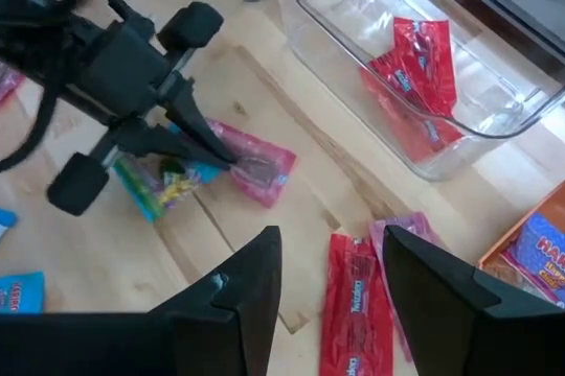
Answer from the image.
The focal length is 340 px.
(1) If the camera rolled a full turn around its lens axis, which side of the image would the purple candy packet at (563, 271) be on, right or left?
Solution: Right.
(2) Sweeping your gaze down the frame from its upper edge, which would you notice first, the purple candy packet at (563, 271) or the red wrapper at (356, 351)?
Solution: The purple candy packet.
(3) If the robot pushed the red wrapper sideways toward the purple candy packet at (563, 271), would it push to the left or right, as seen by the camera?
Solution: Right.
